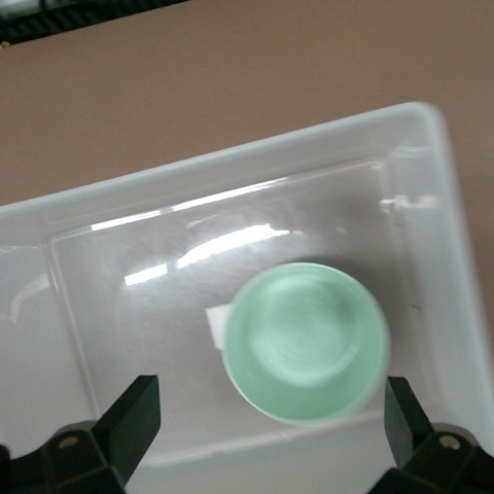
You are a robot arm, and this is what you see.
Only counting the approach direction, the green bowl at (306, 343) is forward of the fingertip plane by 0.18 metres.
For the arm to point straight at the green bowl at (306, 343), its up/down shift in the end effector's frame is 0.03 metres down.
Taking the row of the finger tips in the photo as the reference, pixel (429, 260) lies above it.
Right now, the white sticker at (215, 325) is 0.19 metres from the gripper tips.
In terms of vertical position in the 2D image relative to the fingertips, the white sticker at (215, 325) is further up.
